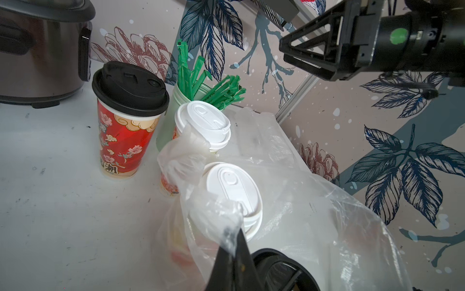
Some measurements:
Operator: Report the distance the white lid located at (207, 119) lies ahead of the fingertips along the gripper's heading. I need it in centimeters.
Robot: About 16.6 cm along the axis.
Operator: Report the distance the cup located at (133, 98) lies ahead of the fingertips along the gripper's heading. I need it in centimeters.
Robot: About 13.1 cm along the axis.
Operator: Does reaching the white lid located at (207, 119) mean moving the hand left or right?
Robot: The answer is left.
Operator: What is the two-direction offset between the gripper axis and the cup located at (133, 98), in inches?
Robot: Aligning the claw with the cup located at (133, 98) in the tool frame takes 4.5 in left and 1.7 in up.
